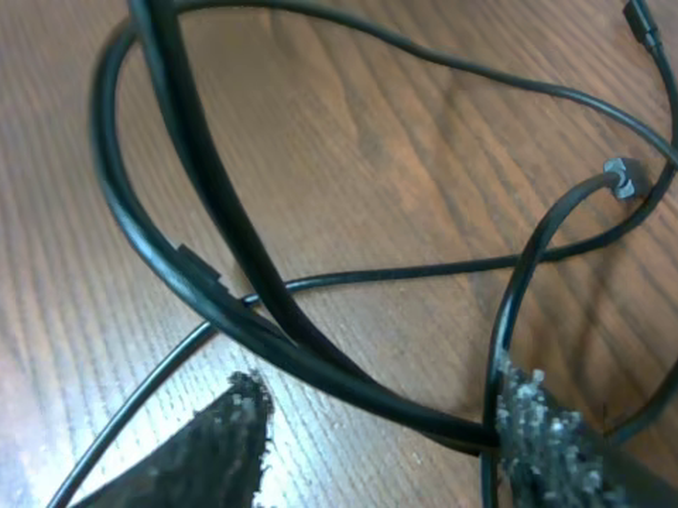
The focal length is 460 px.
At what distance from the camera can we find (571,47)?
8.24 inches

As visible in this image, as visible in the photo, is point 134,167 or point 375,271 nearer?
point 375,271

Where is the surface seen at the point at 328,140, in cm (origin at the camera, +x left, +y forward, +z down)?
(0.5, 22.0, -5.4)

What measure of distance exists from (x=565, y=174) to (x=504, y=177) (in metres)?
0.026

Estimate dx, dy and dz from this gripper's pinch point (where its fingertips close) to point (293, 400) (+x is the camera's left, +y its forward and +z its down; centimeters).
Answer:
(2.5, 9.1, 2.4)

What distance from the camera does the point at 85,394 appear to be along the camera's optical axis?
20.5cm

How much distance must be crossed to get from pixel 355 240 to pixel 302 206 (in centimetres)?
3.0

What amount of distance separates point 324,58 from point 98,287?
157 millimetres

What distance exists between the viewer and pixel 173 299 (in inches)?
8.30

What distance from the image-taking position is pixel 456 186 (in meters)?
0.199

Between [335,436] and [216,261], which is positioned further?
[216,261]

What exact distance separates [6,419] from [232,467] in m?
0.184

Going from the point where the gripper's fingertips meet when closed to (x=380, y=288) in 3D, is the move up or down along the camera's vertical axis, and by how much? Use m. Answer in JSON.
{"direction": "up", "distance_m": 0.020}

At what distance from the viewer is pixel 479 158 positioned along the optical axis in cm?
20.1

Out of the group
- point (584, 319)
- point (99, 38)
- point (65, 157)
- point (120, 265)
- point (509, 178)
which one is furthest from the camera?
point (99, 38)

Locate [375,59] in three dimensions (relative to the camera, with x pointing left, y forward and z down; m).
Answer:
(-0.019, 0.229, -0.098)

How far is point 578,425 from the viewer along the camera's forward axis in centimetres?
6.8

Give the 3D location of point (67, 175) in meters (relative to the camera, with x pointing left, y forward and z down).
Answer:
(0.139, 0.245, -0.041)

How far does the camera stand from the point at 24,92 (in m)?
0.270

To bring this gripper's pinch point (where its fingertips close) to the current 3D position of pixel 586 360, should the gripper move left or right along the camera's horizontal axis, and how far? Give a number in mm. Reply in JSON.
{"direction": "right", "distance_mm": 87}

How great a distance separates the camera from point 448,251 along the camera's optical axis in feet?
0.626

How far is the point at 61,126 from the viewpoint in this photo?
0.257 m

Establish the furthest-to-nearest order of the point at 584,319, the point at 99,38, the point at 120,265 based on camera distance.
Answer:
the point at 99,38 > the point at 120,265 > the point at 584,319

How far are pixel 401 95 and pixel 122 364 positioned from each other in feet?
0.581

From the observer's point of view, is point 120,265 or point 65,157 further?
point 65,157

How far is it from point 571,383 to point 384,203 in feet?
0.343

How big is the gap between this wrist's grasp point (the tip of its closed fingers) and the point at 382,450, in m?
0.088
